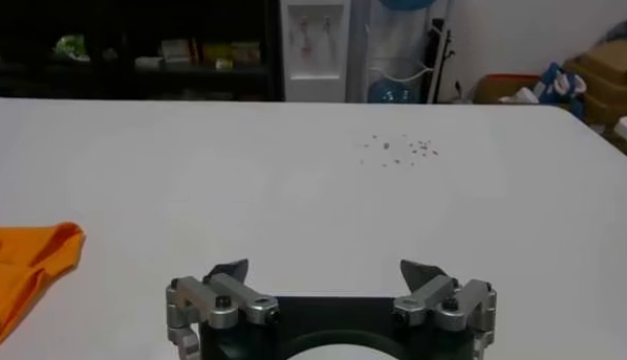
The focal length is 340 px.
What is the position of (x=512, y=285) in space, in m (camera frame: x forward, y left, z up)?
(0.314, -0.182, -0.096)

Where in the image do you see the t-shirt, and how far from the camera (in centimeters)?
(17, 262), 32.9 centimeters

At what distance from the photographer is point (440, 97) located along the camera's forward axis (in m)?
1.986

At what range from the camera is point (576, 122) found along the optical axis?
1.857 ft

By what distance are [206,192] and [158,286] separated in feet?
0.453

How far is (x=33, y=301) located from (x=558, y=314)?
45.7 centimetres

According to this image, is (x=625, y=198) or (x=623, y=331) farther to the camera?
(x=625, y=198)

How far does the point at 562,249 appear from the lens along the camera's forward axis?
349mm

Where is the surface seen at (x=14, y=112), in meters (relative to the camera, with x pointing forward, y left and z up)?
(0.600, 0.533, 0.120)

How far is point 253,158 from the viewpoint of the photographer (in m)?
0.483

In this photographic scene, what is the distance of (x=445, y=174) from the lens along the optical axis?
0.453 meters

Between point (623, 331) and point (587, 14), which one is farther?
point (587, 14)

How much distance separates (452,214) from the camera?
391 mm

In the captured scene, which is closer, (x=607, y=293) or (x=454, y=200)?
(x=607, y=293)

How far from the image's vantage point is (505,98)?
1.836 meters

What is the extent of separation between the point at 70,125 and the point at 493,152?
0.670 metres

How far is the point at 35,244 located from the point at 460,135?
0.563 m

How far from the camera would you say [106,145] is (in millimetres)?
510
